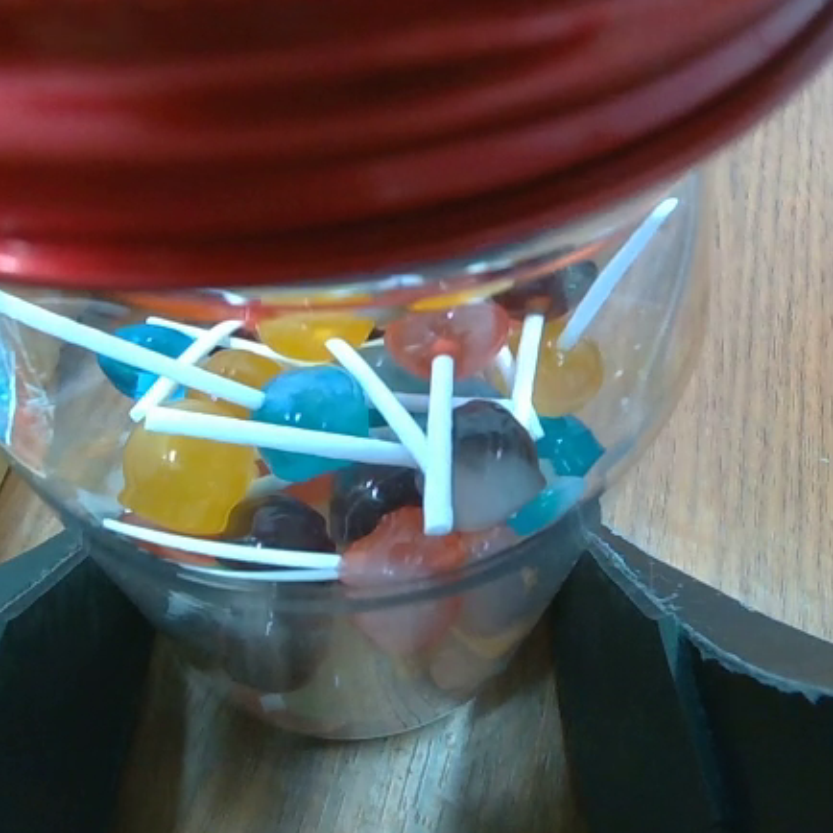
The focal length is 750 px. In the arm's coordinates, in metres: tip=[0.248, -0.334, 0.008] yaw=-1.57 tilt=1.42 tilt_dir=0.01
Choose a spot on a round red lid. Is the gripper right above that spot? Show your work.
Round red lid: pixel (112, 104)
Where the gripper would land: (357, 525)
Error right in the picture: about -0.008 m
Error up in the picture: about -0.021 m (as if seen from straight overhead; perspective puts the point's pixel above the landing spot)
Picture right, in the arm's axes = (cos(yaw), sin(yaw)) = (cos(-1.57), sin(-1.57)) = (0.001, -1.000)
Picture up, in the arm's axes = (-sin(yaw), cos(yaw)) = (1.000, 0.001)
Move = error right * picture right + error up * picture up = -0.008 * (0.001, -1.000) + (-0.021) * (1.000, 0.001) = (-0.021, 0.008) m
Target = tip + move = (0.248, -0.334) + (-0.021, 0.008) = (0.227, -0.326) m
Length of the move = sqrt((-0.021)^2 + 0.008^2) = 0.022 m
Lined up (within 0.02 m)? 0.022 >= 0.02, so no
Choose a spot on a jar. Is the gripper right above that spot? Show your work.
Jar: pixel (348, 524)
Where the gripper would land: (357, 525)
Error right in the picture: about 0.005 m
Error up in the picture: about -0.033 m
Picture right, in the arm's axes = (cos(yaw), sin(yaw)) = (cos(-1.57), sin(-1.57)) = (0.001, -1.000)
Picture up, in the arm's axes = (-sin(yaw), cos(yaw)) = (1.000, 0.001)
Move = error right * picture right + error up * picture up = 0.005 * (0.001, -1.000) + (-0.033) * (1.000, 0.001) = (-0.033, -0.005) m
Target = tip + move = (0.248, -0.334) + (-0.033, -0.005) = (0.215, -0.339) m
Length of the move = sqrt((-0.033)^2 + (-0.005)^2) = 0.033 m
Lined up (within 0.02 m)? 0.033 >= 0.02, so no
